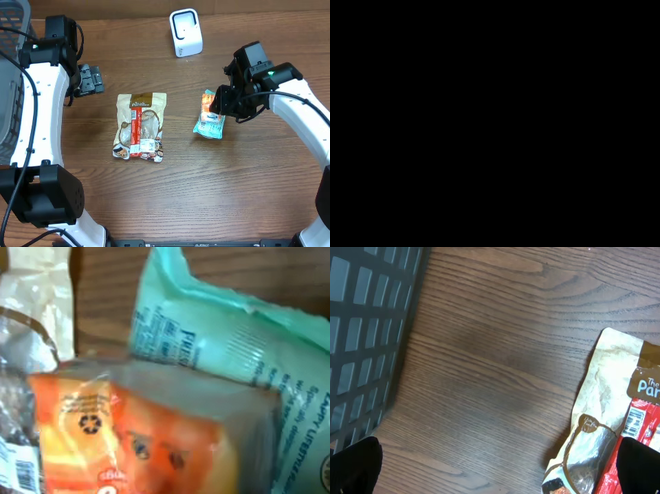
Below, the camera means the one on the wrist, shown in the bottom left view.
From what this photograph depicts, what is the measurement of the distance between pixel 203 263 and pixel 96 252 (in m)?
0.071

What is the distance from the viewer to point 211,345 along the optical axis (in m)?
0.089

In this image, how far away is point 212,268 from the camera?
200mm

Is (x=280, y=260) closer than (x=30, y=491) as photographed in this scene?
Yes

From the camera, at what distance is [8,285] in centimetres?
25.1

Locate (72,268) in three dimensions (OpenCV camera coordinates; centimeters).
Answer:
(-5.6, -6.3, 25.3)

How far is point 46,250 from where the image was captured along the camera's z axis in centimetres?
24.3

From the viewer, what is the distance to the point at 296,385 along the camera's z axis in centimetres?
7.7

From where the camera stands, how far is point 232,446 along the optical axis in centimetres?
6.9

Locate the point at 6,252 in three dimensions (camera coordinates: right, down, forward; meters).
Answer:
(-0.095, -0.071, 0.253)

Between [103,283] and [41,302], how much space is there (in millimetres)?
42

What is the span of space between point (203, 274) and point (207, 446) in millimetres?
148

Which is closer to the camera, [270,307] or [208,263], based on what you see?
[270,307]

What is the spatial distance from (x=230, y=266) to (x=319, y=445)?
0.446ft

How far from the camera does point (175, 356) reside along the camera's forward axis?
9.7 cm

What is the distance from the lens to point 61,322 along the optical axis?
0.255 metres

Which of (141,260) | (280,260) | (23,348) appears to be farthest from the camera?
(23,348)

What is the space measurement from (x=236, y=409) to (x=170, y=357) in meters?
0.029

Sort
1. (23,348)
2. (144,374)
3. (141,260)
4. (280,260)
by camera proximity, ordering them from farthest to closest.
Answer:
(23,348), (141,260), (280,260), (144,374)

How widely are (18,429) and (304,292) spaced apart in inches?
8.12

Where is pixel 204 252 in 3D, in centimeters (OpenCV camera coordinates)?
(2.1, -6.0, 20.1)

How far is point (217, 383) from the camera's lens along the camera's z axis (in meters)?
0.085

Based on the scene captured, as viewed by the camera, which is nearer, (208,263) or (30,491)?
(208,263)
